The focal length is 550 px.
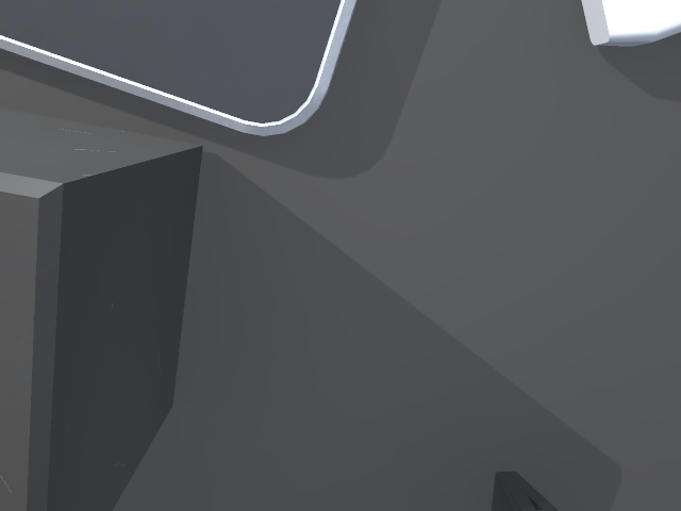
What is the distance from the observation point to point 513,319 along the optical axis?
4.03 inches

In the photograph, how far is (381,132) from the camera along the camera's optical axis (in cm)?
9.4

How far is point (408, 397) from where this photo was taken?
0.107m

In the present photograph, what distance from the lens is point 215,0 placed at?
8.1 centimetres

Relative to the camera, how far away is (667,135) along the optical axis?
9.3 cm

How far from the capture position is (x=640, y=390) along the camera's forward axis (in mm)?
106

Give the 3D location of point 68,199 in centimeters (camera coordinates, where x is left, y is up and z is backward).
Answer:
(2.4, 0.5, -4.8)

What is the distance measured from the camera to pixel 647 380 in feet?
0.346

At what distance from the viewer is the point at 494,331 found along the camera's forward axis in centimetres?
10.3

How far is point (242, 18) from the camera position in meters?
0.081

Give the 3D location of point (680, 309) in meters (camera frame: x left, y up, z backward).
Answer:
(-0.063, -0.010, -0.102)
